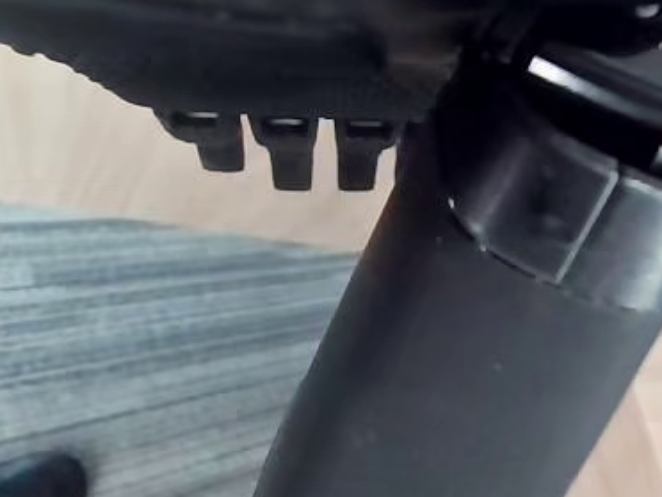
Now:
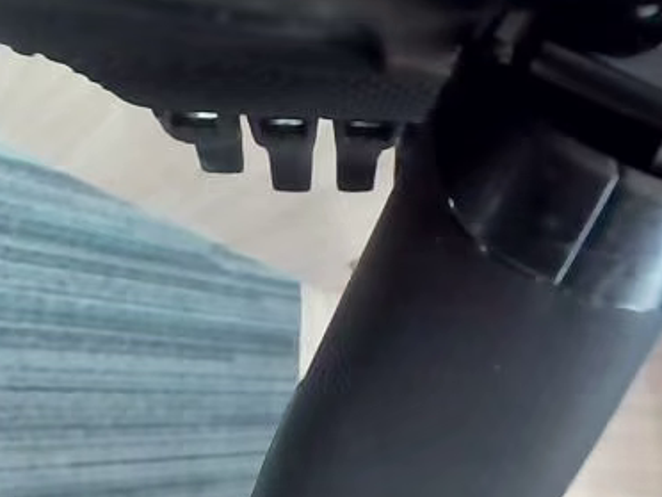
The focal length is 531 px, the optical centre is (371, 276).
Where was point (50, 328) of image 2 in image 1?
[165, 351]
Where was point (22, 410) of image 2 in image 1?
[165, 423]
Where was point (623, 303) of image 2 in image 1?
on the gripper
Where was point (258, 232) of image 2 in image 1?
[309, 221]
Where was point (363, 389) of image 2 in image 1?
on the gripper
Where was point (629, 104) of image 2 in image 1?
on the gripper
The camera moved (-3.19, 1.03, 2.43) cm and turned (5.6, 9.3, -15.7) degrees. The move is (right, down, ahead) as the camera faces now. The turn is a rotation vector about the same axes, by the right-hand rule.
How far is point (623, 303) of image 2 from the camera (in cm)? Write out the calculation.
In image 1: it moves with the camera, so can't triangulate
Estimated depth ≈ 5.0 cm
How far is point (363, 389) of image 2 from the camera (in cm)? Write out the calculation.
In image 1: it moves with the camera, so can't triangulate
Estimated depth ≈ 5.6 cm
